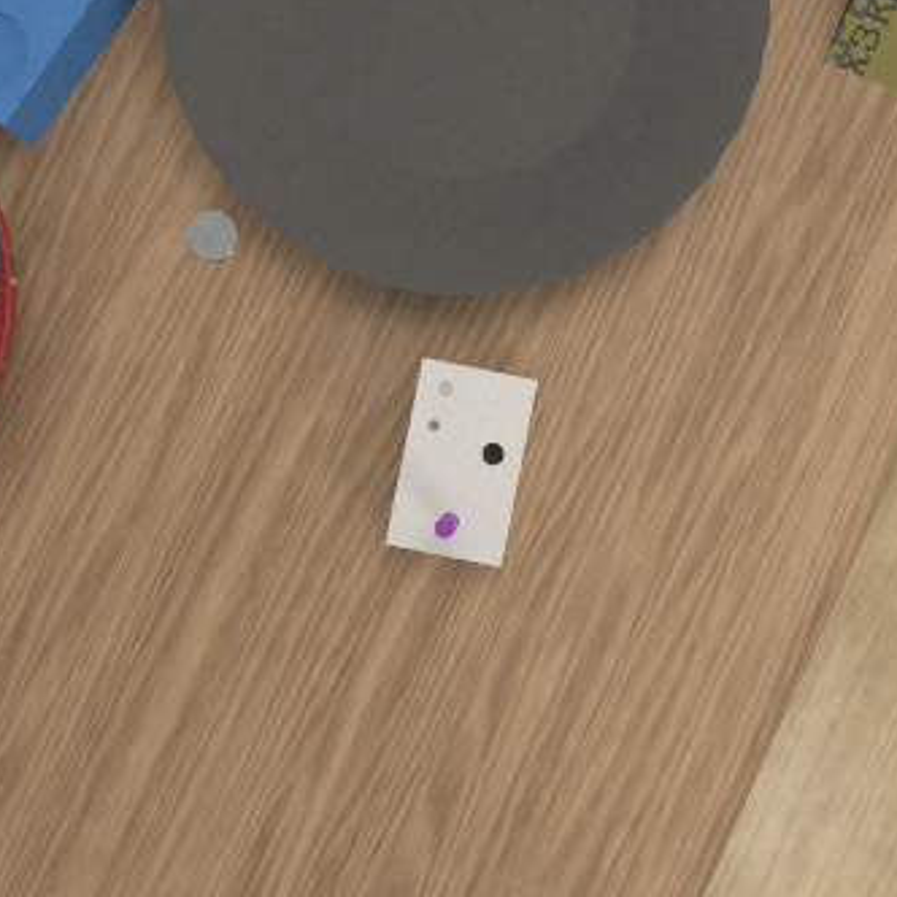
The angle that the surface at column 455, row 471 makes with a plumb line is 90 deg.
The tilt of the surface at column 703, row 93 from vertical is 64 deg.
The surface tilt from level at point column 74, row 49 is 89 deg.
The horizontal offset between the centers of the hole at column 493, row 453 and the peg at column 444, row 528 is 3 cm.
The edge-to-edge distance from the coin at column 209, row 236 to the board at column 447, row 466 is 9 cm.
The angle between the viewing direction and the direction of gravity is 3 deg.
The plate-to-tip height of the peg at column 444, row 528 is 4 cm.
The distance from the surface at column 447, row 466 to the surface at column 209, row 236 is 13 cm.
